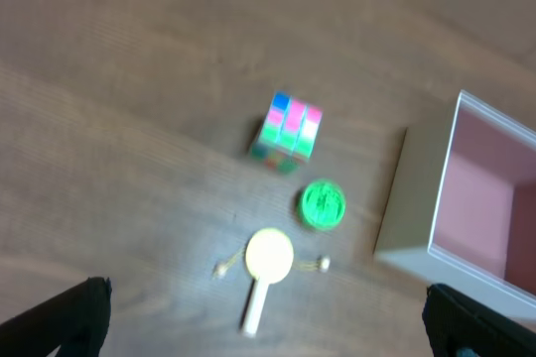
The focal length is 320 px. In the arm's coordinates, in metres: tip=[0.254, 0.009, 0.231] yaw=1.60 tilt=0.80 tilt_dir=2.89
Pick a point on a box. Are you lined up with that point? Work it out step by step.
Box: at (482, 231)
Going straight down, the gripper lands at: (199, 284)
Error right in the picture ≈ 0.371 m
Error up in the picture ≈ 0.070 m
Picture right, in the arm's axes = (cos(yaw), sin(yaw)) = (cos(1.60), sin(1.60)) = (-0.029, 1.000)
Picture up, in the arm's axes = (-sin(yaw), cos(yaw)) = (-1.000, -0.029)
Move = error right · picture right + error up · picture up = 0.371 · (-0.029, 1.000) + 0.070 · (-1.000, -0.029) = (-0.081, 0.369) m
Goal = tip + move = (0.254, 0.009) + (-0.081, 0.369) = (0.173, 0.378) m
Length of the move = √((-0.081)² + 0.369²) = 0.378 m
Lined up (within 0.02 m)? 0.378 ≥ 0.02, so no
